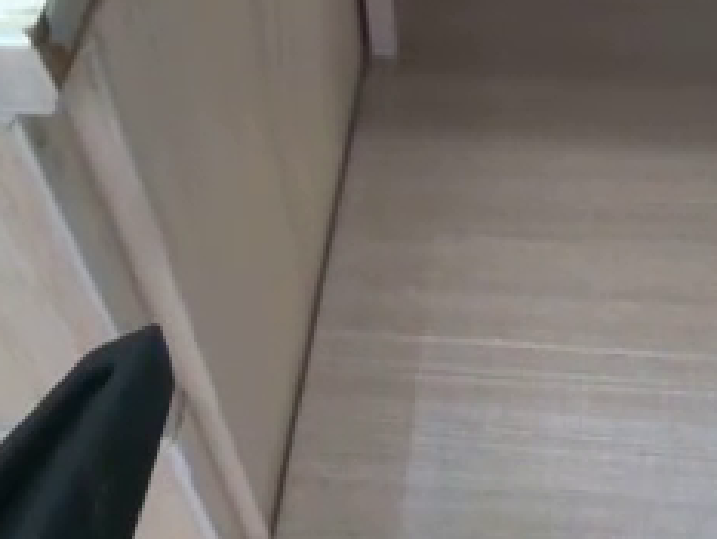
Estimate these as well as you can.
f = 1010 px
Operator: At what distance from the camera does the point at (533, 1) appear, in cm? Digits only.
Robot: 63.1
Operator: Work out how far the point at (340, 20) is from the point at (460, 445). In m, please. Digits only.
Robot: 0.225
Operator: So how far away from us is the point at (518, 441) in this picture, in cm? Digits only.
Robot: 43.1
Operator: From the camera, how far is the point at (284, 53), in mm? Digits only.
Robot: 413
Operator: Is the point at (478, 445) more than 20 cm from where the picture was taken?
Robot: Yes
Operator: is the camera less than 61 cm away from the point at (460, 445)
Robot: Yes
